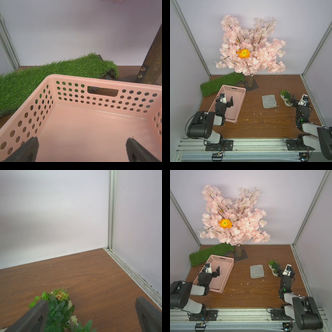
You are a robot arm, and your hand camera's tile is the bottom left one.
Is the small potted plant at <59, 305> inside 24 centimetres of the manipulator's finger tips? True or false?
True.
